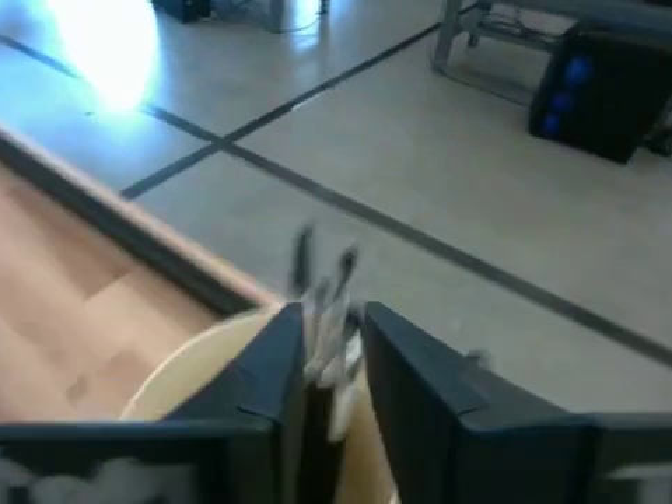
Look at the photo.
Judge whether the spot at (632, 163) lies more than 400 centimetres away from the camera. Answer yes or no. no
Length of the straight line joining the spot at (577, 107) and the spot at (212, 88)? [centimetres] approx. 182.0 centimetres
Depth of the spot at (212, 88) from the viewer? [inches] approx. 95.7 inches
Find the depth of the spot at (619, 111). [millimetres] approx. 2111 millimetres
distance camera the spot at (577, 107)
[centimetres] approx. 217.8 centimetres
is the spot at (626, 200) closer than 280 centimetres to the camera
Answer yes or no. yes
